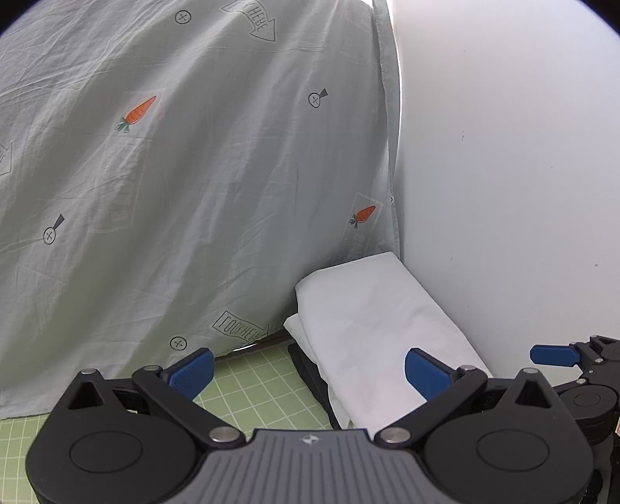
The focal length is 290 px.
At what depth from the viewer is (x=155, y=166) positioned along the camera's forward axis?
0.340 m

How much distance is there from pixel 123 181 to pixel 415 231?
510mm

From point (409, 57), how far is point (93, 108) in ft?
1.846

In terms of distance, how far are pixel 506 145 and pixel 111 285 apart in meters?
0.629

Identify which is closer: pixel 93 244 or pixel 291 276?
pixel 93 244

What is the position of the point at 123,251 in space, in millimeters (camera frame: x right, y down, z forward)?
(-276, -52, 365)

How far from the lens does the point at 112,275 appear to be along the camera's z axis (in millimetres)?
369

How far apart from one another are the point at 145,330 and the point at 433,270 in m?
0.517

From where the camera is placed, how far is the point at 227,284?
445 millimetres

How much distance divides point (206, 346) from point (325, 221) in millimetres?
291

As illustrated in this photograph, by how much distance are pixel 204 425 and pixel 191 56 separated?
0.467 metres

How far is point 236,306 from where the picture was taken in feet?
1.513

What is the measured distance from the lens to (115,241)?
13.89 inches

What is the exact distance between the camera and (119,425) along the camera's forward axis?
0.185 ft

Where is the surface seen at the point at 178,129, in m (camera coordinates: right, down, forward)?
(-0.184, -0.219, 0.334)

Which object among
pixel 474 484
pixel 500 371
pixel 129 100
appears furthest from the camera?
pixel 500 371

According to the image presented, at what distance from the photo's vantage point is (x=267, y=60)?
0.348 metres

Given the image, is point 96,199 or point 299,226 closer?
point 96,199

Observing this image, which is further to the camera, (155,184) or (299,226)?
(299,226)

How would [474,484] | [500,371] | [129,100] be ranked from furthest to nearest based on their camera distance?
[500,371], [129,100], [474,484]

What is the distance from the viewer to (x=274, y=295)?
491 millimetres

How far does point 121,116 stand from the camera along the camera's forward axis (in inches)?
11.76

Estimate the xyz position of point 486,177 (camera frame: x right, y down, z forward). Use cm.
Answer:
(27.2, -17.1, 37.5)
